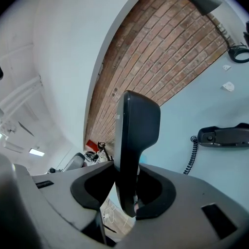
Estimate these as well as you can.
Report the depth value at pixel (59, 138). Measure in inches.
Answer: 141.5 in or so.
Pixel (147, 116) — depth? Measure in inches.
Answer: Approximately 3.3 in.
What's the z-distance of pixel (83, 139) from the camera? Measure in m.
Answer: Approximately 2.198 m.
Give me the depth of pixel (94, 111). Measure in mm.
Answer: I'd estimate 1101 mm.
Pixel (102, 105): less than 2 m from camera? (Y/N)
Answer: Y
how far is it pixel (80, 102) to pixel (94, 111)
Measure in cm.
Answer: My estimate is 27.3 cm.
